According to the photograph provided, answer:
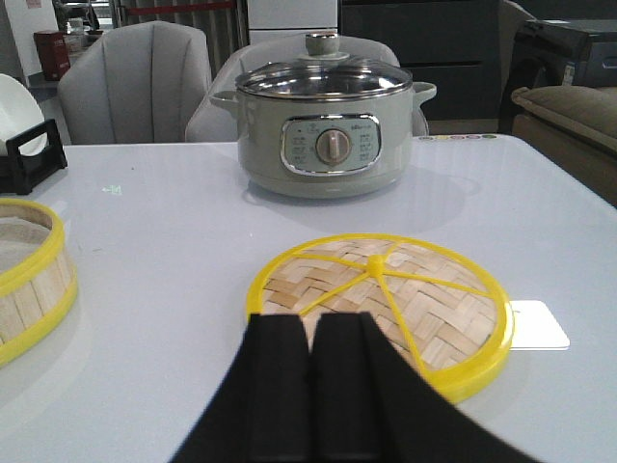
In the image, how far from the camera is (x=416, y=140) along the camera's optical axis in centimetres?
86.5

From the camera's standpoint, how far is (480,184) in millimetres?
671

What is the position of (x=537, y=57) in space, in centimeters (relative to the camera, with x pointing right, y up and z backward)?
(96.6, 67.7, -199.2)

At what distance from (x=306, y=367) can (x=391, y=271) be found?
31.2 centimetres

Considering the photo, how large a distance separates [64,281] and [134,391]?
141 millimetres

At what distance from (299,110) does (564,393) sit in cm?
38.2

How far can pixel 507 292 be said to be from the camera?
43.8 cm

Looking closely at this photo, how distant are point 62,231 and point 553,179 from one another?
627 millimetres

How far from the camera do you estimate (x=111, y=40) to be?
1497 millimetres

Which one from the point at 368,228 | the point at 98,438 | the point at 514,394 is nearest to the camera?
the point at 98,438

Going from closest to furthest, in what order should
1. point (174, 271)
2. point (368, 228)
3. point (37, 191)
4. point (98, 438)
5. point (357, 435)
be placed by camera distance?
point (357, 435) → point (98, 438) → point (174, 271) → point (368, 228) → point (37, 191)

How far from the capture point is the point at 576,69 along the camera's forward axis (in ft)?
5.642

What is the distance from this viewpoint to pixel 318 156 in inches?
22.16

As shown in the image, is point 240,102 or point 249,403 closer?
point 249,403

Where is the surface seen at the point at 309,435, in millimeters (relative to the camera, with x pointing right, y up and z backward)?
(1, -35, -78)

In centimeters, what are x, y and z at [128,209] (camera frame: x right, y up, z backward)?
(-23.2, 1.4, -62.5)

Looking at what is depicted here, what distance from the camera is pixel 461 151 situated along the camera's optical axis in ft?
2.616

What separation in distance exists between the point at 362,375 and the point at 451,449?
27mm

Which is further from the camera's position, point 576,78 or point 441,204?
point 576,78

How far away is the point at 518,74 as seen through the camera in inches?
83.93

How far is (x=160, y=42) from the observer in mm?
1492

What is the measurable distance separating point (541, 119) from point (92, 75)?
1.419 m
